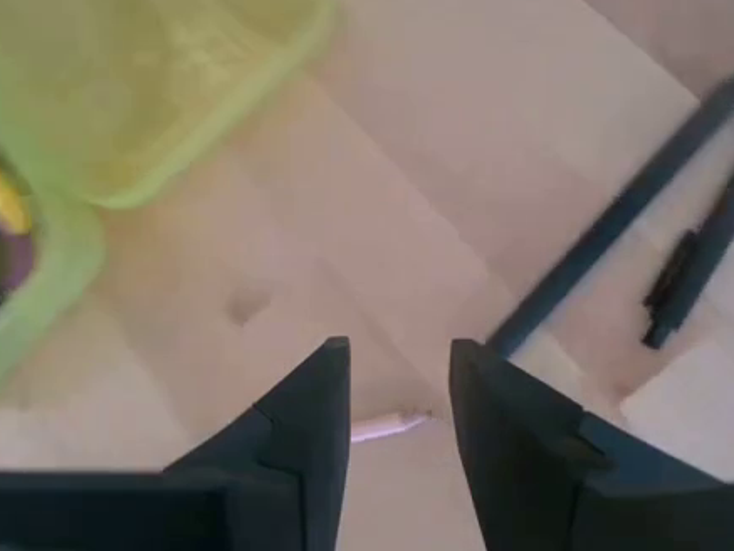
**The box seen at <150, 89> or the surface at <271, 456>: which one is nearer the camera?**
the surface at <271, 456>

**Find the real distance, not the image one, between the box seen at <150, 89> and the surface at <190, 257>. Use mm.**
83 mm

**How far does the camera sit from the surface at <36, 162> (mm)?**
239 mm

